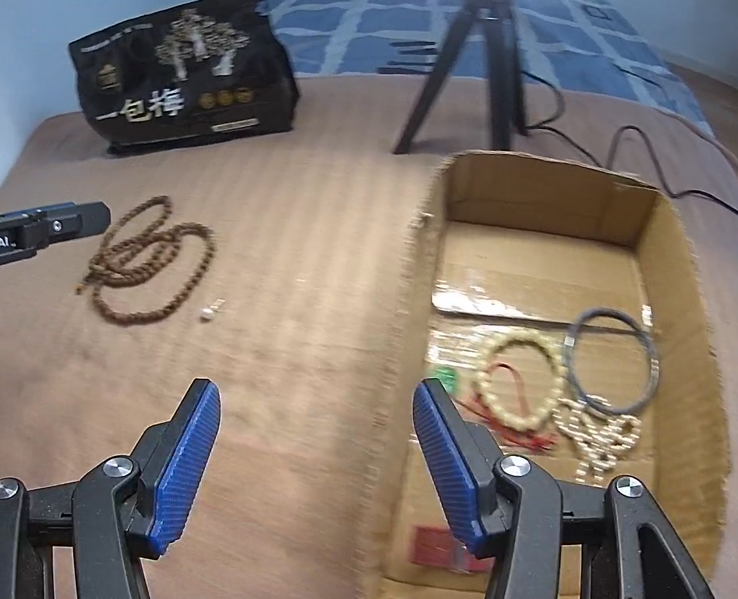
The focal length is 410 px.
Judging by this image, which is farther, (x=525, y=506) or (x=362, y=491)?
(x=362, y=491)

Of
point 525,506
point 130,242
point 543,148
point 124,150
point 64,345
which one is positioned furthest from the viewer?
point 124,150

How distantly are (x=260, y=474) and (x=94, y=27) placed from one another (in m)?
0.797

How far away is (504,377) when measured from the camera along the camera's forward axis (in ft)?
0.748

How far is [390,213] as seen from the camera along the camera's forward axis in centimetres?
30.9

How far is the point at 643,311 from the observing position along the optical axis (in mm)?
237

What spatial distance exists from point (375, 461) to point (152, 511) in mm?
105

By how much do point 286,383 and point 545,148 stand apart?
0.996 feet

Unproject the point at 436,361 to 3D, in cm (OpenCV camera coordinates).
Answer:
(4.0, 3.6, 23.6)

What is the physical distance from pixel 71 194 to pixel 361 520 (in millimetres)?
448

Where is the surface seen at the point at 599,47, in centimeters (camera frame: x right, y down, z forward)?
(38.6, -38.8, 48.8)

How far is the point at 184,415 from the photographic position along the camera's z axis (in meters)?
0.093

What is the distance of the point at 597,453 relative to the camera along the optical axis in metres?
0.193

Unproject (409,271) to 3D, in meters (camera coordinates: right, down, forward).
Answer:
(0.020, -0.014, 0.203)

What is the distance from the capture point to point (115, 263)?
301 mm

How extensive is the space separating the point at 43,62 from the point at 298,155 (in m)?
0.528

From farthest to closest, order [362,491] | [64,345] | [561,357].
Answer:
[64,345]
[561,357]
[362,491]

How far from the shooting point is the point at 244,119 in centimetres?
36.0

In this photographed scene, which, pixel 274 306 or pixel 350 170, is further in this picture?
pixel 350 170

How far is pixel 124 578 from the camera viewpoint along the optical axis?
0.144ft

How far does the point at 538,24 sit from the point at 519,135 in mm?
381

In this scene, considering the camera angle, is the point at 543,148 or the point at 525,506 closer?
the point at 525,506

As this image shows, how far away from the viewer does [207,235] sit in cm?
30.9
